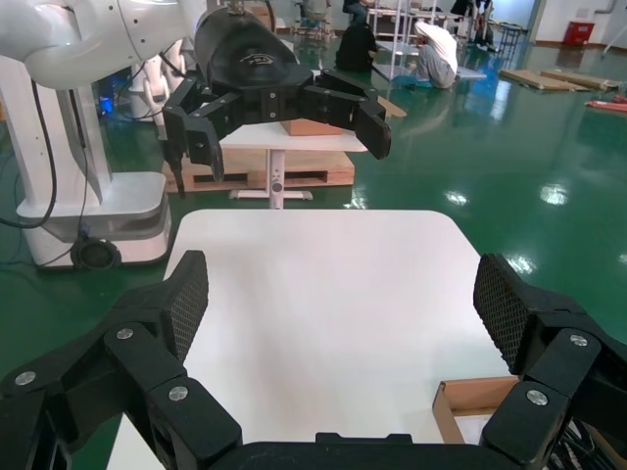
**Question:** Estimate depth: the box located at (467, 392).
[A] 0.85 m [B] 0.48 m
**Answer:** B

**Question:** The spot at (139, 217) — depth?
[A] 1.67 m [B] 3.47 m [C] 14.95 m [D] 7.21 m
**Answer:** A

**Question:** Please tell me the depth of the spot at (108, 241) as seen from the camera.
[A] 0.79 m [B] 3.44 m [C] 0.38 m [D] 1.65 m
**Answer:** D

